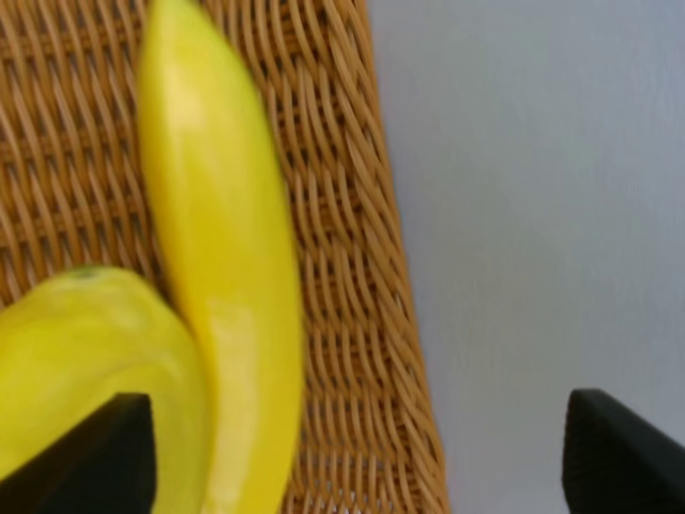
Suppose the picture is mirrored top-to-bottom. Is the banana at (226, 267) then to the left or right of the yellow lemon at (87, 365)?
right
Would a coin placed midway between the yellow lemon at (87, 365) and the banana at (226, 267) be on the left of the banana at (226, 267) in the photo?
yes
